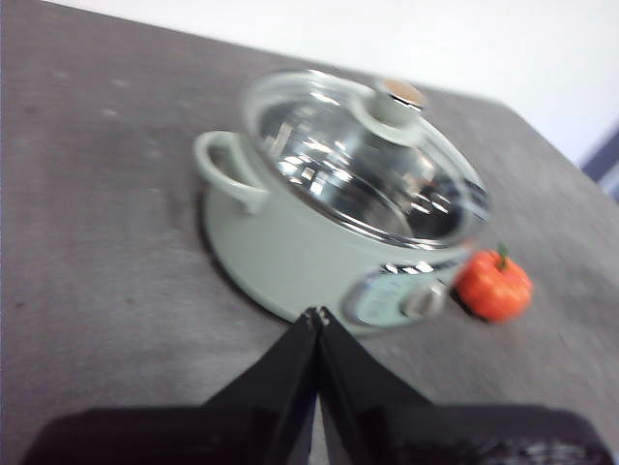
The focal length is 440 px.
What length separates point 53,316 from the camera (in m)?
0.32

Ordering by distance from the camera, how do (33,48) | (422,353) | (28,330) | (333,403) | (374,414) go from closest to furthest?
1. (374,414)
2. (333,403)
3. (28,330)
4. (422,353)
5. (33,48)

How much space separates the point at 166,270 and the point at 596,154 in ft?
4.96

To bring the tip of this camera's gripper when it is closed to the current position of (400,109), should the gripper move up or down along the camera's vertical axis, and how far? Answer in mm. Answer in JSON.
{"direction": "up", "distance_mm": 122}

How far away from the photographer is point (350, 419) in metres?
0.08

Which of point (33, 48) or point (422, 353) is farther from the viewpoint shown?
point (33, 48)

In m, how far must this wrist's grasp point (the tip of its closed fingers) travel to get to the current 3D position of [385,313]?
0.23

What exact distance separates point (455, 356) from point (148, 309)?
297mm

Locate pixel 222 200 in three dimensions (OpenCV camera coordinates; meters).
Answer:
(-0.077, -0.027, 0.359)

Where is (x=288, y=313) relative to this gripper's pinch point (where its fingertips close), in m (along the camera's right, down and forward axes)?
(-0.023, 0.039, 0.226)

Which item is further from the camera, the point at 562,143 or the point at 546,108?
the point at 562,143

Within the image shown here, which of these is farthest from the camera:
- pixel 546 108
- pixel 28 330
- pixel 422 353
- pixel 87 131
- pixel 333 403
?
pixel 546 108

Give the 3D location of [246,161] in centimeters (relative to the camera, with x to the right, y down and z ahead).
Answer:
(-5.2, -5.3, 32.6)

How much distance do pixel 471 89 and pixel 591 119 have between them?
49.2cm

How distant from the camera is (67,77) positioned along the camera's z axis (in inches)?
20.50

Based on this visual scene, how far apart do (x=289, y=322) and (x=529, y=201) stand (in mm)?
576

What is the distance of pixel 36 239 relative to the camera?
1.168ft

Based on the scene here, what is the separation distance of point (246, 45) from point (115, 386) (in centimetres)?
66.2

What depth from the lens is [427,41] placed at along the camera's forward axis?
93.2 cm

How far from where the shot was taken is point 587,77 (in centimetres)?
118.3

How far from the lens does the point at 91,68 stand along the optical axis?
553 millimetres

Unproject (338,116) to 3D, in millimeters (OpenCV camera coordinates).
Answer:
(23, -119, 451)

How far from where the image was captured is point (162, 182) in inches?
18.03

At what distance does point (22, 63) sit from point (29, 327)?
1.175 ft

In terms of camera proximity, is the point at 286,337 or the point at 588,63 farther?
the point at 588,63

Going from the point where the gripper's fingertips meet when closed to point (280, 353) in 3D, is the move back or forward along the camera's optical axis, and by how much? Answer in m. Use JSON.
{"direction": "back", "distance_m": 0.033}

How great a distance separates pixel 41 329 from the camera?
12.14 inches
